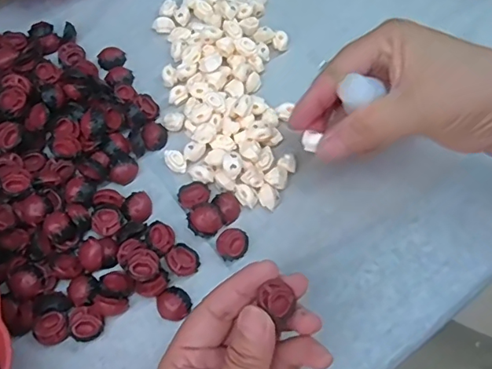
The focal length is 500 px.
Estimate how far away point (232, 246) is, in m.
0.297
